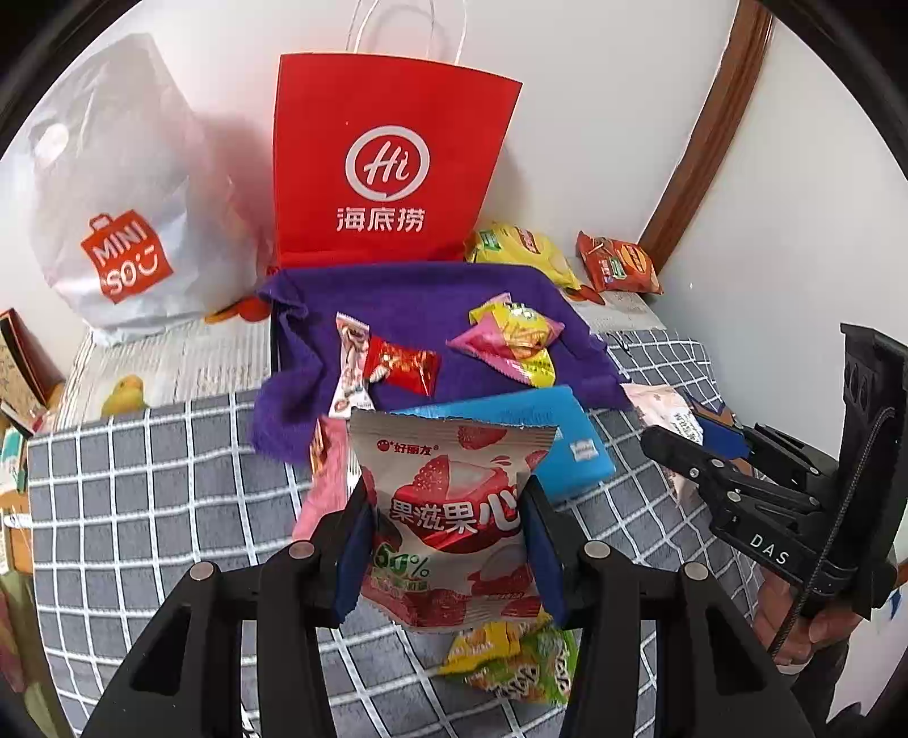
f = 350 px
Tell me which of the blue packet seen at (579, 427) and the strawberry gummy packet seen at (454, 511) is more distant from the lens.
That would be the blue packet.
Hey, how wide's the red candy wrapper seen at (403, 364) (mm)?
35 millimeters or so.
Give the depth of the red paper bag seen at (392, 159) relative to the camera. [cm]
It's roughly 28.4 centimeters from the lens.
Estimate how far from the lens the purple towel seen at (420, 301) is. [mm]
393 millimeters or so.
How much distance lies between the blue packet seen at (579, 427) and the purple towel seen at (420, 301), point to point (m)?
Estimated: 0.231 meters.
